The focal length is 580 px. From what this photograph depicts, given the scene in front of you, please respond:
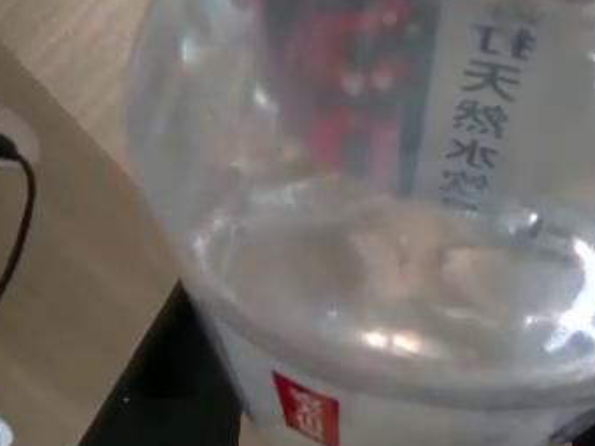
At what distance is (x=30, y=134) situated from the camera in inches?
17.37

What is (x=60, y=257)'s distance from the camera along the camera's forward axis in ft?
1.306

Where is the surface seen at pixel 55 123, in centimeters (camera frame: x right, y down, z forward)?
(-19.4, -7.9, 47.2)

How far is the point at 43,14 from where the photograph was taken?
467mm

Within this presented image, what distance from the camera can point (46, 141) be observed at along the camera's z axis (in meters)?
0.450

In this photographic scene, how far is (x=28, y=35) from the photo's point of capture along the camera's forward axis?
475mm

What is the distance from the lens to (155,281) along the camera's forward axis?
0.457 meters

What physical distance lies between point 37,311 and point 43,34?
0.784ft

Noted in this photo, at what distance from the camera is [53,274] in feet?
1.262

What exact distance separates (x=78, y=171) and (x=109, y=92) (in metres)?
0.074

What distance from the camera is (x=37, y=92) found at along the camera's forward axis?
478 mm

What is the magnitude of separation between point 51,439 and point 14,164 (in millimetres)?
195

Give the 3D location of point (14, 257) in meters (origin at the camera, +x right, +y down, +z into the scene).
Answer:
(-0.176, 0.022, 0.363)

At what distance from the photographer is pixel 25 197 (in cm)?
40.1

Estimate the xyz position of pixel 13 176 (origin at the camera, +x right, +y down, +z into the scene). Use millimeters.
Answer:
(-194, -31, 401)
